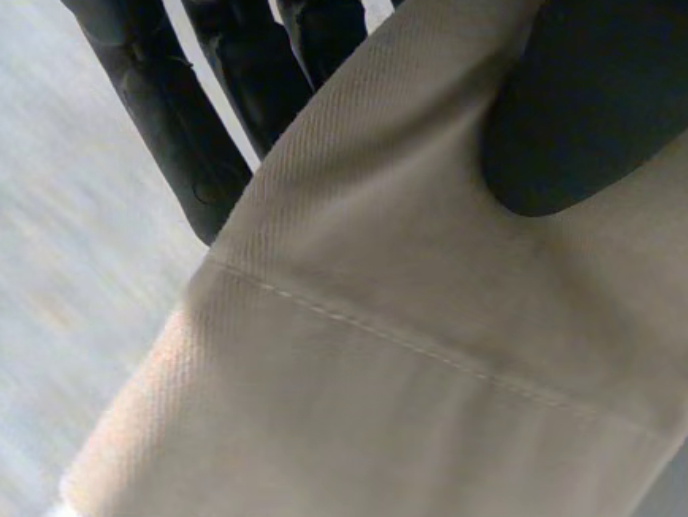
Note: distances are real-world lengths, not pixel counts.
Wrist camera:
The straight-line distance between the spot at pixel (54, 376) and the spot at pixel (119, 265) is 12.1 centimetres.
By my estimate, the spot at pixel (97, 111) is 59.3 centimetres from the camera.
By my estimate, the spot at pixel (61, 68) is 57.8 centimetres from the camera.
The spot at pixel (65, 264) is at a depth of 60.5 centimetres.
